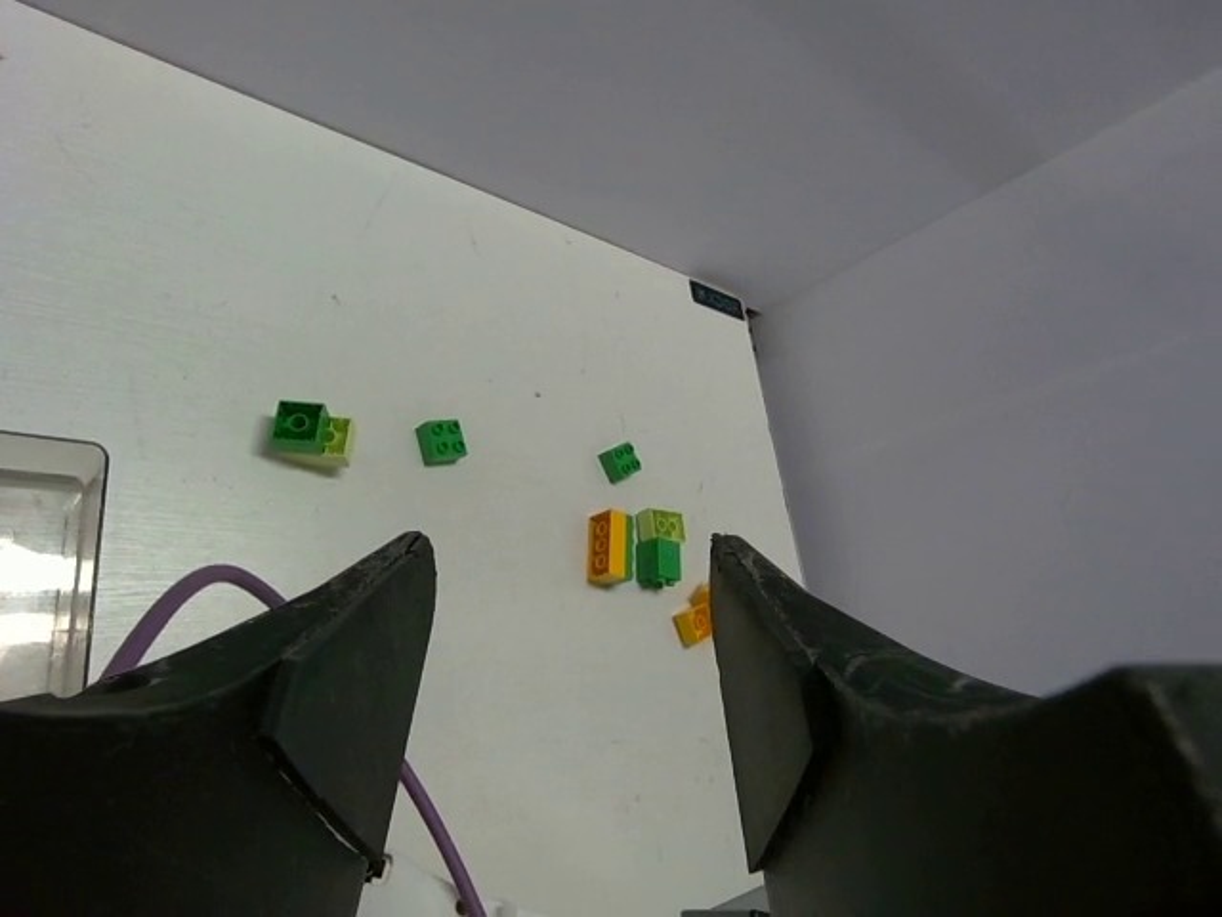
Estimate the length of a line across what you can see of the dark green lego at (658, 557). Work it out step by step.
Physical size ≈ 4.6 cm
Opposite edges: (658, 539), (658, 587)
Apparent size = 587 − 539 = 48 px
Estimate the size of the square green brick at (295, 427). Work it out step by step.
Physical size ≈ 3.9 cm
Opposite edges: (274, 425), (327, 430)
Apparent size = √((327 − 274)² + (430 − 425)²) = 53 px
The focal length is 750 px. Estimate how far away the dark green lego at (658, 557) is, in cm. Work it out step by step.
Depth = focal length × physical size / apparent size = 750 × 4.6 / 48 = 71.9 cm
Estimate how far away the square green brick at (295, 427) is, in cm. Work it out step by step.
Depth = focal length × physical size / apparent size = 750 × 3.9 / 53 = 55.2 cm
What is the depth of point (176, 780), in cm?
5.9
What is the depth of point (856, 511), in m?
0.95
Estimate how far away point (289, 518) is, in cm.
52.8
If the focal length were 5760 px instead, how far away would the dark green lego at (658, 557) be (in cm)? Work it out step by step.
Depth = focal length × physical size / apparent size = 5760 × 4.6 / 48 = 552.0 cm
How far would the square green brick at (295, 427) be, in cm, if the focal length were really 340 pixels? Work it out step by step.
Depth = focal length × physical size / apparent size = 340 × 3.9 / 53 = 25.0 cm
